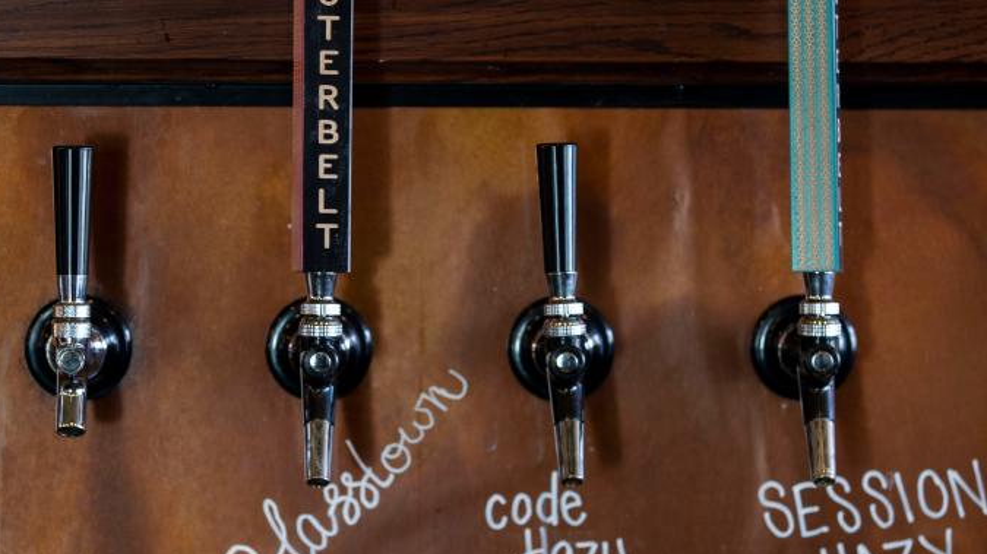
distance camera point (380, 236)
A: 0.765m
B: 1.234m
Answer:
B
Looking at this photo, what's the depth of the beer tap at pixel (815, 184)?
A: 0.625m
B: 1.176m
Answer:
B
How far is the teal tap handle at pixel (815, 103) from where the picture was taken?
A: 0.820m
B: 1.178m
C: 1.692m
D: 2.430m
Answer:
B
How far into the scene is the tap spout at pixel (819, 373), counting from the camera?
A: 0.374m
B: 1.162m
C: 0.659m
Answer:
B
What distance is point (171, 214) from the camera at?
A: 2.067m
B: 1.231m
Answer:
B
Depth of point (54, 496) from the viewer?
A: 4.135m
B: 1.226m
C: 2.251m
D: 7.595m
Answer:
B
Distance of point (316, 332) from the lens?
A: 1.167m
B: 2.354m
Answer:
A
